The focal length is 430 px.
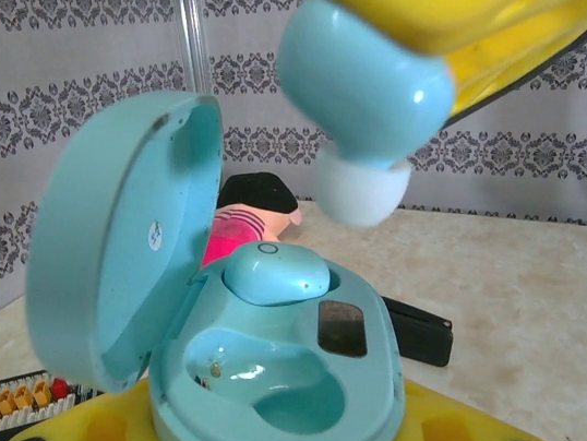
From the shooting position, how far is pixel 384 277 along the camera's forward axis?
521 millimetres

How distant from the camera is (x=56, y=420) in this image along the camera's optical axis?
0.064 metres

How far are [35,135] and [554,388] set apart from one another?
2.044 feet

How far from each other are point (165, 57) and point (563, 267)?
68.6 centimetres

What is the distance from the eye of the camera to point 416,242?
0.597 metres

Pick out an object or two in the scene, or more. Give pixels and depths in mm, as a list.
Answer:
- open light-blue charging case [291, 410]: 66 mm

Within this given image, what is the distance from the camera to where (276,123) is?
0.818 meters

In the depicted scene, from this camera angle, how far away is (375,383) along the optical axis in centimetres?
6.5

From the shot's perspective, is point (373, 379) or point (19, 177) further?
point (19, 177)

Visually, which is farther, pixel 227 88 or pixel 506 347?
pixel 227 88

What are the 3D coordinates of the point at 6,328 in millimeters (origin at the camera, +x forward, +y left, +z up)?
(463, 327, -122)

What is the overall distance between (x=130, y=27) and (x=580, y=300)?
71.2 cm

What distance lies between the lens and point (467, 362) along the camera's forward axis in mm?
385

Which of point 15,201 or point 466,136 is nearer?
point 15,201

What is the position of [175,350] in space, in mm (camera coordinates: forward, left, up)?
(66, 19, -21)

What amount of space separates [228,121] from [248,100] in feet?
0.201

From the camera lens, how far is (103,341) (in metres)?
0.061

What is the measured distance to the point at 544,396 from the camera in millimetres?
347
